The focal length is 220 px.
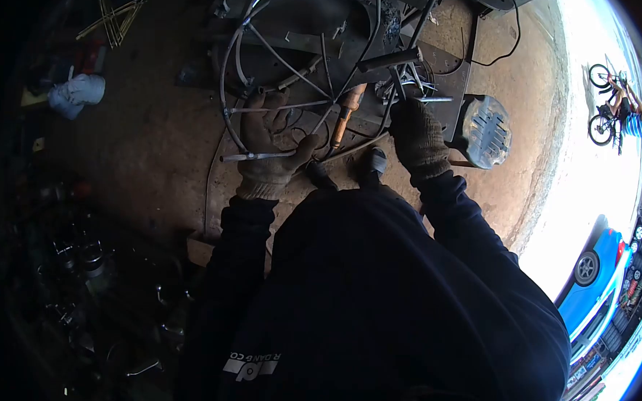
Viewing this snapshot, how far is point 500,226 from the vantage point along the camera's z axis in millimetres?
1471

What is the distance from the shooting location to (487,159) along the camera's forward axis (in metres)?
0.754

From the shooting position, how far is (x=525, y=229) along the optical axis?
154.9cm

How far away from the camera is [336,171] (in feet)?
4.103

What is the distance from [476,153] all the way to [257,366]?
3.244ft

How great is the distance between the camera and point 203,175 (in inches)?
51.37

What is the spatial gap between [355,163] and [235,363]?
1.167 meters

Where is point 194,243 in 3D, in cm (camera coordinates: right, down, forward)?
(-85.2, 27.7, 130.2)

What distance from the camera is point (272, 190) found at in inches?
12.59

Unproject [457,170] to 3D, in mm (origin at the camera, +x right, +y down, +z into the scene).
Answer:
(877, -201, 1236)

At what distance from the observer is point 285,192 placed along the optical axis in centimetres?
130.5

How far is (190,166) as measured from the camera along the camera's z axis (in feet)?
4.270

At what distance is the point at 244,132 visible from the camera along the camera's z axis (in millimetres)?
265

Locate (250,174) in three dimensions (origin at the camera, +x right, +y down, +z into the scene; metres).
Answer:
(-0.097, -0.036, 0.297)
